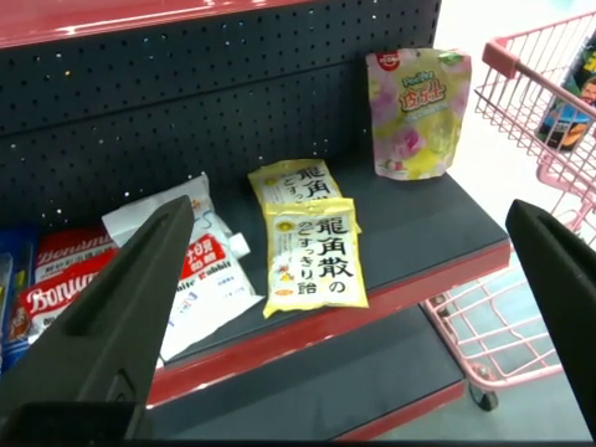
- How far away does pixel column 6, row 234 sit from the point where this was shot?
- 59.9 cm
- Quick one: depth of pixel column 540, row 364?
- 94.2 cm
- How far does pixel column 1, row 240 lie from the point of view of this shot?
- 59.0 cm
